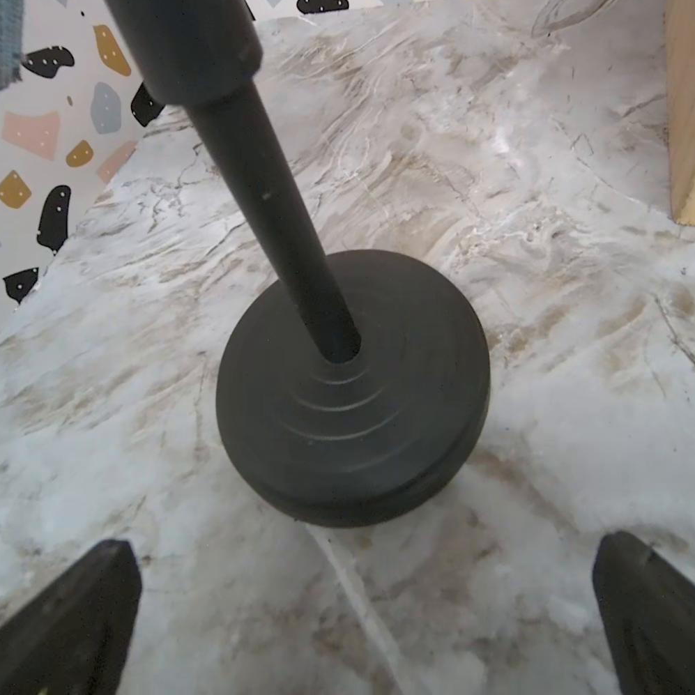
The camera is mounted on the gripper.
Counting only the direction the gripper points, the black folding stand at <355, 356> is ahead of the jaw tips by 8.8 centimetres.
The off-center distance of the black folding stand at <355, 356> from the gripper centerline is 0.5 centimetres left.
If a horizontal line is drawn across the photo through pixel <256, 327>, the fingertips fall below it.
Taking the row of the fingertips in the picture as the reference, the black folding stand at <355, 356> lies above it.
